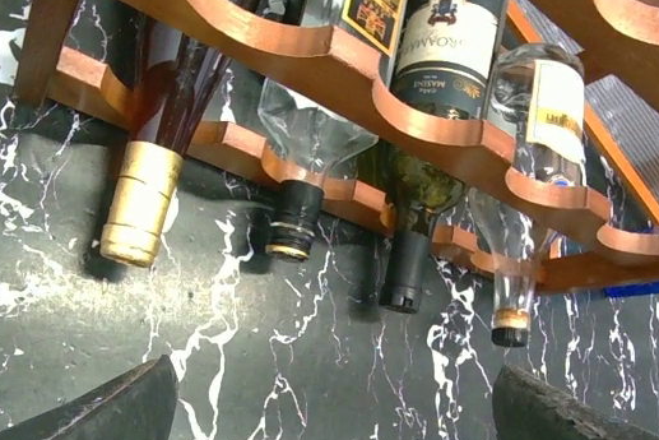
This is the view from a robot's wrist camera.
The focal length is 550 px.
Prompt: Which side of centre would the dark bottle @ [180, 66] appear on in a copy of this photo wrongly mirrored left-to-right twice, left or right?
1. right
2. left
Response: 2. left

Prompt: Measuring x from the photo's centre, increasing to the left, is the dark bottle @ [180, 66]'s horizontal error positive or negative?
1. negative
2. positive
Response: 2. positive

